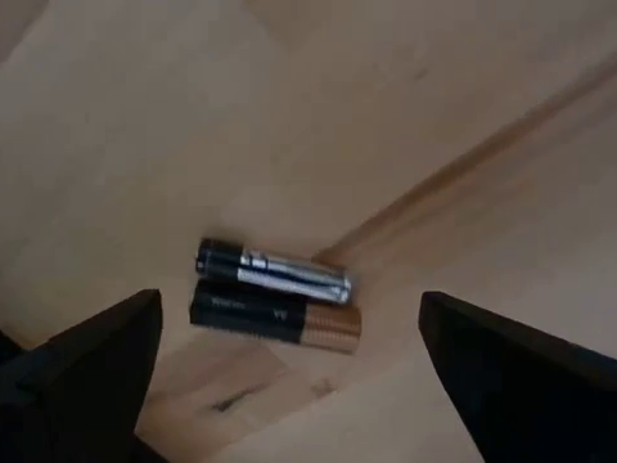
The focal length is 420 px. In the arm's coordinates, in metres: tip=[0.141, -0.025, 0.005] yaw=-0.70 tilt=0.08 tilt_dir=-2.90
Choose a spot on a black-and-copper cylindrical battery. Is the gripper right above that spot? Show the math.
Black-and-copper cylindrical battery: at (239, 308)
Going straight down, the gripper lands at: (290, 294)
Error right in the picture ~ -0.014 m
Error up in the picture ~ -0.004 m
Picture right, in the arm's axes = (cos(yaw), sin(yaw)) = (cos(-0.70), sin(-0.70)) = (0.765, -0.644)
Picture up, in the arm's axes = (-sin(yaw), cos(yaw)) = (0.644, 0.765)
Move = error right * picture right + error up * picture up = -0.014 * (0.765, -0.644) + (-0.004) * (0.644, 0.765) = (-0.013, 0.006) m
New position = tip + move = (0.141, -0.025) + (-0.013, 0.006) = (0.128, -0.019) m
Distance to move = sqrt((-0.013)**2 + 0.006**2) = 0.014 m
Lined up (within 0.02 m)? 0.014 < 0.02, so yes
